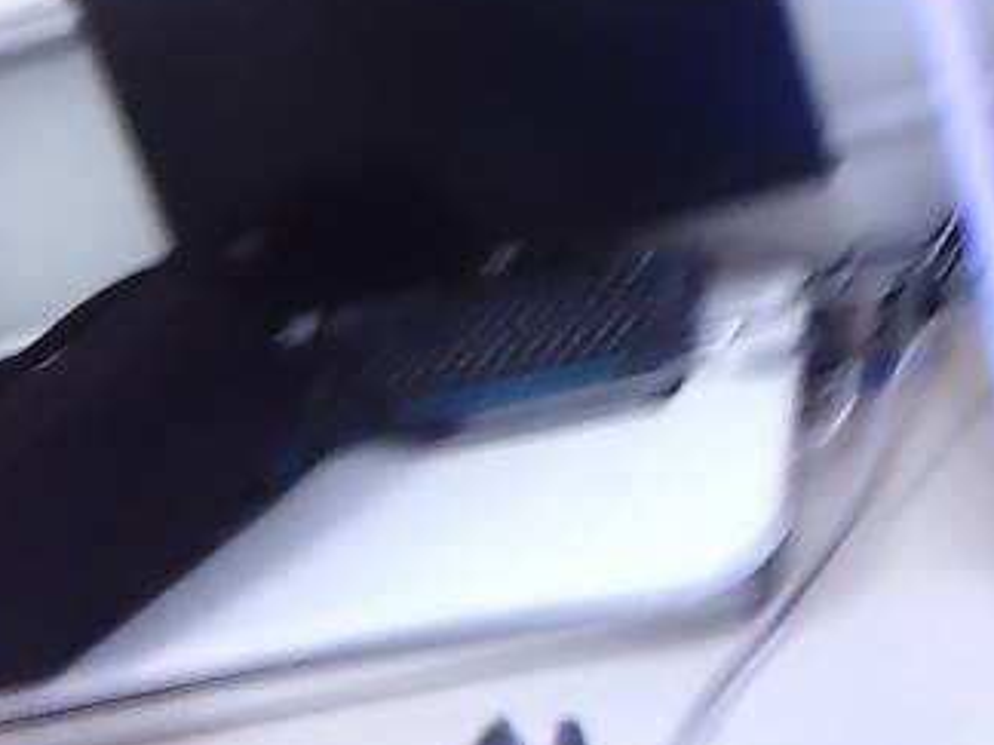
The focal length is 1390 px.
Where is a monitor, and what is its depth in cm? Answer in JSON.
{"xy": [495, 35], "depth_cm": 104.0}
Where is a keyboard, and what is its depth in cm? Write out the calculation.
Location: (550, 341)
Endpoints: (367, 373), (694, 317)
Apparent span = √((694 - 367)² + (373 - 317)²) = 332 px
Real span ≈ 25.8 cm
Distance from the camera = focal length × real span / apparent span = 1390 × 25.8 / 332 = 108.0 cm
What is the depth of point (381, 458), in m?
1.013
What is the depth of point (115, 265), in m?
1.286
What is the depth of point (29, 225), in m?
1.284
